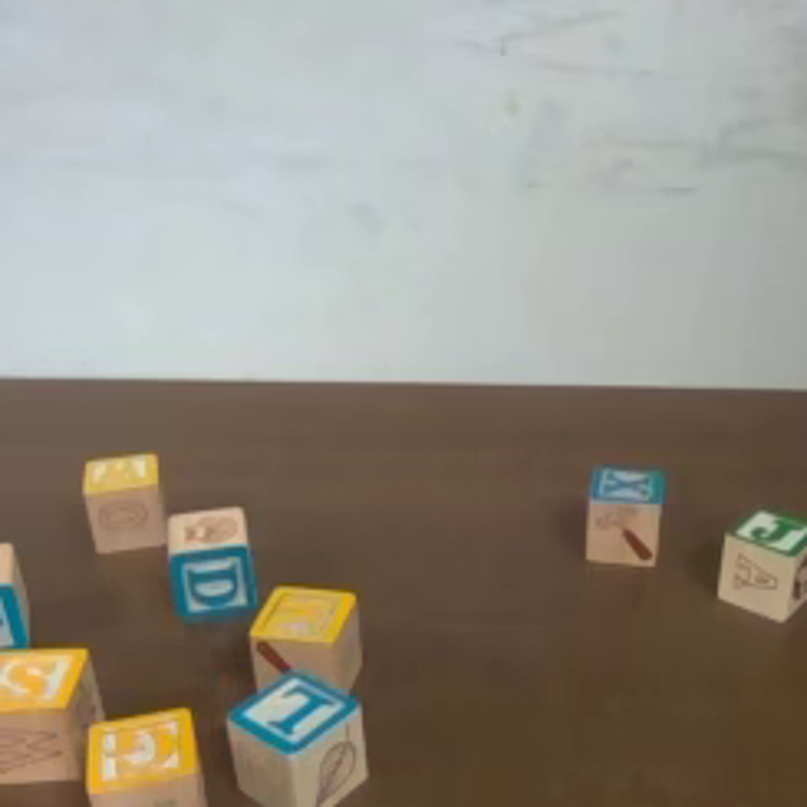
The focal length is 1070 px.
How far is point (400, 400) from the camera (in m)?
0.616
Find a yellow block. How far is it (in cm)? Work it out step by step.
Position in the image: (143, 749)
Edges: (89, 760), (193, 741)
Span in the image = √((193 − 89)² + (760 − 741)²) = 106 px
True span ≈ 2.9 cm
Distance = focal length × true span ÷ span in the image = 1070 × 2.9 ÷ 106 = 29.3 cm
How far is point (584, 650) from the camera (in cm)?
41.1
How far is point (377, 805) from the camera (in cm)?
33.9
